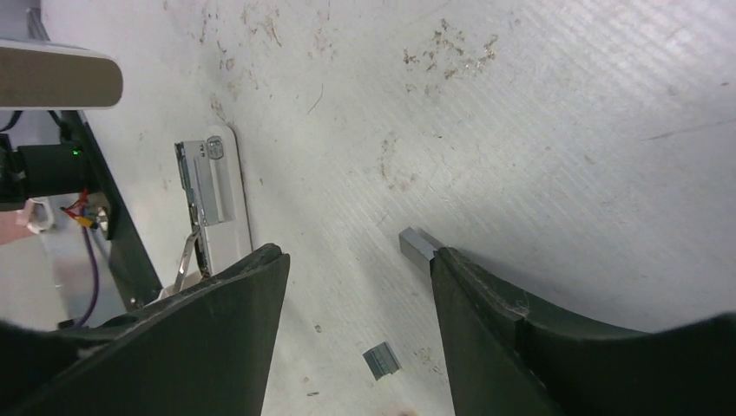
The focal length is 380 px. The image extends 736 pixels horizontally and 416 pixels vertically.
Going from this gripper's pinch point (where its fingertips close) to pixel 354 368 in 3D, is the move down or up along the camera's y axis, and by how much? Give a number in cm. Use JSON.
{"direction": "down", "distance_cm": 6.9}

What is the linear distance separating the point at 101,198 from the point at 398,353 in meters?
0.436

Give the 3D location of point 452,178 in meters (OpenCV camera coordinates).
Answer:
(0.034, -0.011, 0.145)

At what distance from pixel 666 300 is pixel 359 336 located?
0.435 feet

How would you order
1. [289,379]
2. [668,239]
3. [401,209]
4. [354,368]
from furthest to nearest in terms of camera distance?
1. [289,379]
2. [354,368]
3. [401,209]
4. [668,239]

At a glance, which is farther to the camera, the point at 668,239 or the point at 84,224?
the point at 84,224

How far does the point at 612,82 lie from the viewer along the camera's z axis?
4.19 inches

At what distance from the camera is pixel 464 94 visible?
0.447 ft

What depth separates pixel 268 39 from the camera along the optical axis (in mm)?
205

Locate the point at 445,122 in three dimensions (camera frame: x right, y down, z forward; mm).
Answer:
(31, -32, 143)

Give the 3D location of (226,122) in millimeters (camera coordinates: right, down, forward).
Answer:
(-91, -56, 249)

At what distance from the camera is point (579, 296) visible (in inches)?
4.78

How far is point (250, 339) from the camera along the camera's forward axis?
10.5cm

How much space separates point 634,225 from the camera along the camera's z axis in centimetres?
10.8

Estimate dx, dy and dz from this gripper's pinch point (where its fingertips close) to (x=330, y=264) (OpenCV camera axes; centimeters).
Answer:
(-1.6, 1.3, 5.3)

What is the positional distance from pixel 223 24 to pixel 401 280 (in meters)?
0.190

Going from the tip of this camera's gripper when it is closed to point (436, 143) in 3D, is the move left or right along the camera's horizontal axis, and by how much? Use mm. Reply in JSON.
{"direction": "right", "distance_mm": 31}

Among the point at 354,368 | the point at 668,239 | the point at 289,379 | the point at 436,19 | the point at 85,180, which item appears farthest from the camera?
the point at 85,180

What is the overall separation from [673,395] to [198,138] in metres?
0.296

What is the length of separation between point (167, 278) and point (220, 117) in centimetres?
20.2

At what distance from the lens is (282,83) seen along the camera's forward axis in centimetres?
20.3

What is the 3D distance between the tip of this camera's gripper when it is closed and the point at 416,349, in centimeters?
5.8

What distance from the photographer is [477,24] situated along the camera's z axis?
129 mm

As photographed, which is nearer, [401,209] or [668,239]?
[668,239]

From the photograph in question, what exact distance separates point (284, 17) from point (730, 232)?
198mm

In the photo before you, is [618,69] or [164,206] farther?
[164,206]

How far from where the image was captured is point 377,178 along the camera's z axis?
0.170m
